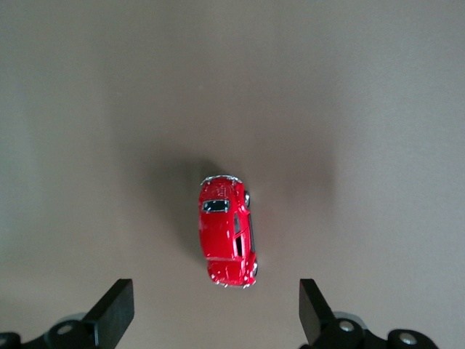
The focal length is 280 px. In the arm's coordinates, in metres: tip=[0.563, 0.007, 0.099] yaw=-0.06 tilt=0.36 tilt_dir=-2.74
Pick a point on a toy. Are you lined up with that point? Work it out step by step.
Toy: at (225, 221)
Spot straight below the gripper: (260, 216)
Offset right in the image ≈ -0.021 m
Offset up in the image ≈ 0.007 m
Image right, in the arm's axes = (cos(yaw), sin(yaw)) = (cos(-0.06), sin(-0.06)) = (0.998, -0.060)
Image up, in the arm's axes = (-sin(yaw), cos(yaw)) = (0.060, 0.998)
Move = offset right · image right + offset up · image up = -0.021 · (0.998, -0.060) + 0.007 · (0.060, 0.998) = (-0.021, 0.008) m
Goal = tip + move = (0.563, 0.007) + (-0.021, 0.008) = (0.542, 0.015) m
Distance to move = √((-0.021)² + 0.008²) = 0.022 m
Lined up (within 0.02 m)? 0.022 ≥ 0.02, so no
